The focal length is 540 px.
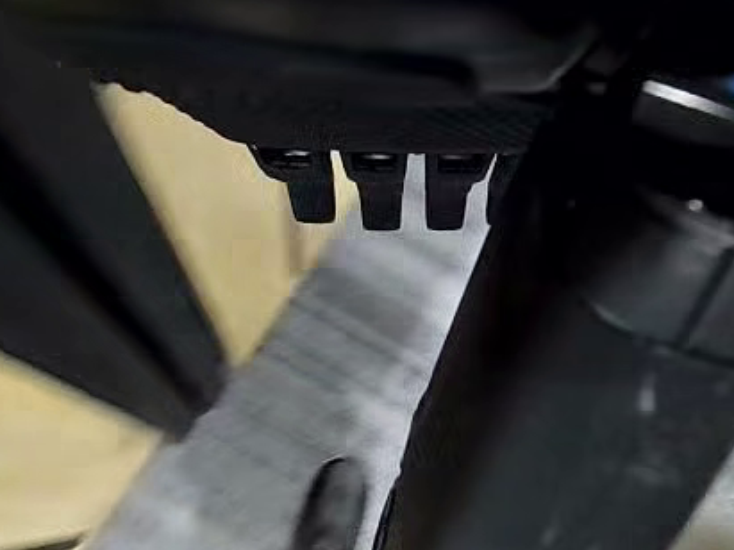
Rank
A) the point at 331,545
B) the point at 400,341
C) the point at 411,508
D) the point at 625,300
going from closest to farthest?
the point at 625,300
the point at 411,508
the point at 331,545
the point at 400,341

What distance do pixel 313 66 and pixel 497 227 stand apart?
2.7 cm

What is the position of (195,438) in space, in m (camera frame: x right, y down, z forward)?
(-0.191, 0.186, 0.644)

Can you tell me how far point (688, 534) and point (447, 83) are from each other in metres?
0.091

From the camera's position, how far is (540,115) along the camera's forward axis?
0.214ft

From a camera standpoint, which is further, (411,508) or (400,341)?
(400,341)

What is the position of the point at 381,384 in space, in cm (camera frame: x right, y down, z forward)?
(2.0, 13.7, 68.2)

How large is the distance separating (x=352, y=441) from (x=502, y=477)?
62.0 centimetres

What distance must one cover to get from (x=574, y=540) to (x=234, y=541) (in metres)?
0.631

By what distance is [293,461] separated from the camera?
25.34 inches

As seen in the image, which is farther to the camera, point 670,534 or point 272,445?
point 272,445

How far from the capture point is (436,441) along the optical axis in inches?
2.78

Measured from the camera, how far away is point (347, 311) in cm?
71.0

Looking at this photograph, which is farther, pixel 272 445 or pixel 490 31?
pixel 272 445

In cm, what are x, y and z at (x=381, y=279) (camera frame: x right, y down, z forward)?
(2.1, 0.6, 72.9)

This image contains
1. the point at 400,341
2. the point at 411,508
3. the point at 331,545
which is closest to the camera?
the point at 411,508

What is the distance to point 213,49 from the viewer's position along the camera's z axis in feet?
0.195

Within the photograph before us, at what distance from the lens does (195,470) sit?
0.633 metres

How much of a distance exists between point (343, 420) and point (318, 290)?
0.168 meters

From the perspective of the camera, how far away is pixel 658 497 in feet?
0.187

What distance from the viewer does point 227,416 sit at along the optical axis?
0.654m

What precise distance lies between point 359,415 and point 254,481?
0.452 ft

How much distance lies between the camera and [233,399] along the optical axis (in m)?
0.661
